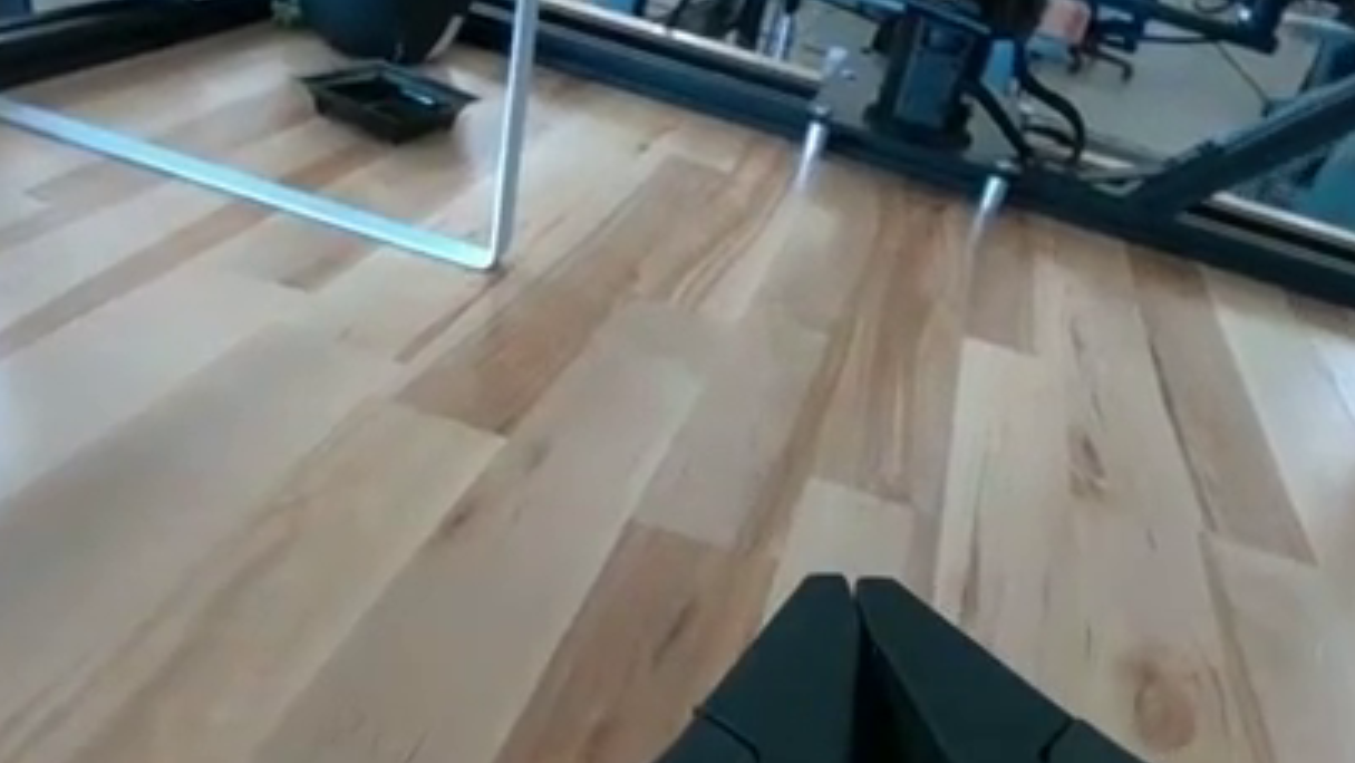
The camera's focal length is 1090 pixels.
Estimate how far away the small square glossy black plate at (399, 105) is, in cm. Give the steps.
Physical span ≈ 7.2 cm
Edges: (315, 75), (450, 125)
Span in pixels = √((450 − 315)² + (125 − 75)²) = 144 px
Distance = focal length × physical span ÷ span in pixels = 1090 × 7.2 ÷ 144 = 54.5 cm
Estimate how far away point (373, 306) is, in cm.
38.3
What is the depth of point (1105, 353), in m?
0.50
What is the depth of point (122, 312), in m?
0.34
